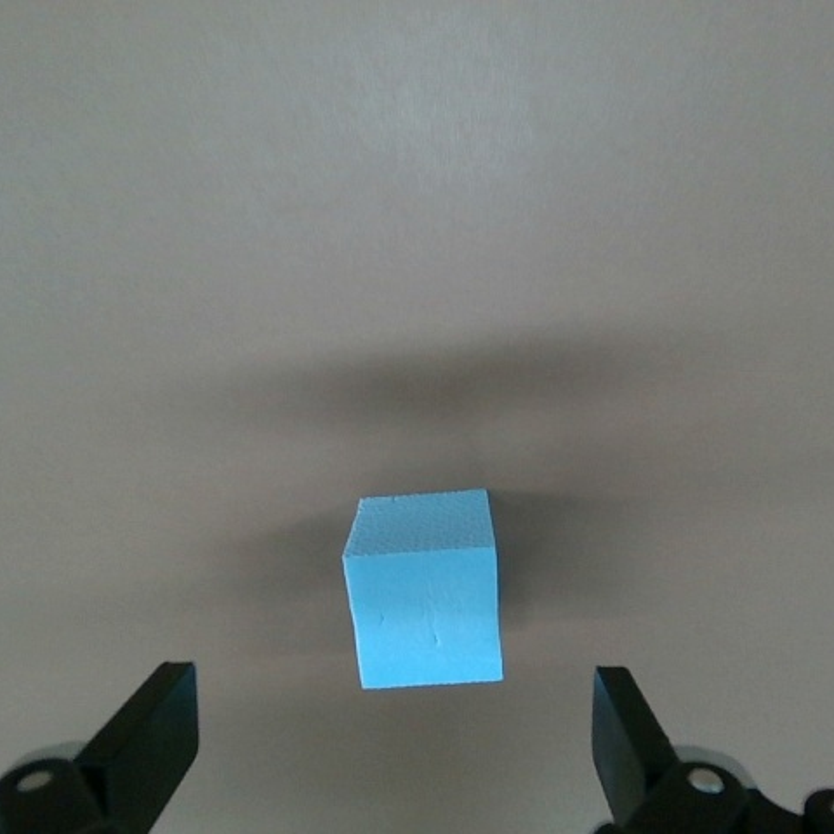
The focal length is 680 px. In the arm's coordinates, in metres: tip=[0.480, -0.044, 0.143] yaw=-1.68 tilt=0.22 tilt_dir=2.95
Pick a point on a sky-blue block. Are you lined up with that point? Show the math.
Sky-blue block: at (421, 551)
Going straight down, the gripper lands at: (422, 462)
Error right in the image ~ 0.001 m
Error up in the image ~ -0.012 m
Image right, in the arm's axes = (cos(yaw), sin(yaw)) = (cos(-1.68), sin(-1.68)) = (-0.109, -0.994)
Image up, in the arm's axes = (-sin(yaw), cos(yaw)) = (0.994, -0.109)
Move = error right * image right + error up * image up = 0.001 * (-0.109, -0.994) + (-0.012) * (0.994, -0.109) = (-0.012, 0.000) m
New position = tip + move = (0.480, -0.044) + (-0.012, 0.000) = (0.468, -0.044) m
Distance to move = sqrt((-0.012)**2 + 0.000**2) = 0.012 m
Lined up (within 0.02 m)? 0.012 < 0.02, so yes
